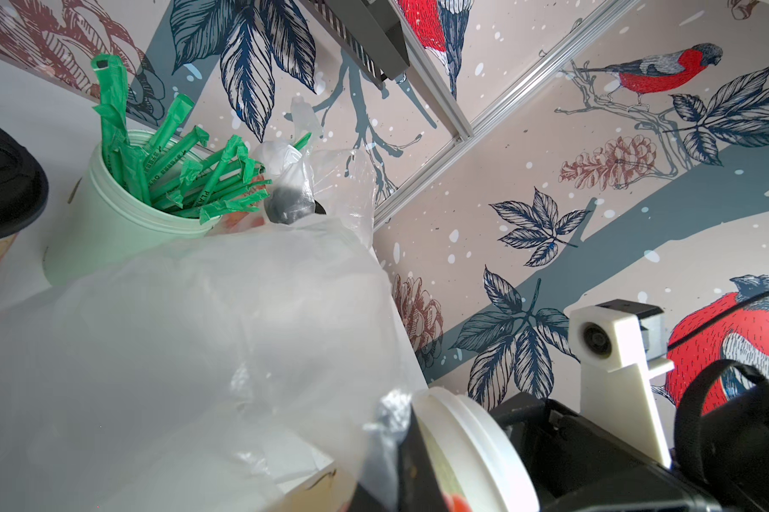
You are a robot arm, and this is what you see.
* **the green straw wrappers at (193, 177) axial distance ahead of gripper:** 179 mm
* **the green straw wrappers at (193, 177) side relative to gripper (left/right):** left
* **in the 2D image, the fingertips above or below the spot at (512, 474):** above
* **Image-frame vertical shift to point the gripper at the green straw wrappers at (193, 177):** up
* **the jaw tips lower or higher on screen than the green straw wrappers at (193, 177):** lower
